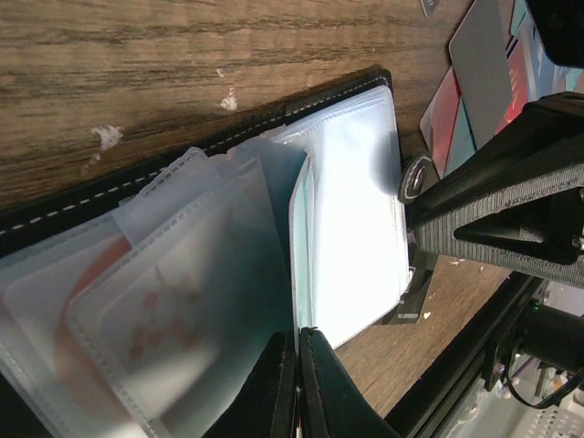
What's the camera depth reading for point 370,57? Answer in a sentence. It's roughly 13.4cm from the lens.
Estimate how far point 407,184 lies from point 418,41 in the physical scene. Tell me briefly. Around 6.5cm, point to point.
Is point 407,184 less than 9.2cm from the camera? No
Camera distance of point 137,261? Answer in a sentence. Point 137,261 sits about 7.6cm away.
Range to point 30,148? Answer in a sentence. That's 6.9cm.
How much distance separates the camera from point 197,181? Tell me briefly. Roughly 8.4cm.
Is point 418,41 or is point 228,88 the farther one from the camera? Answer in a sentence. Point 418,41 is the more distant one.
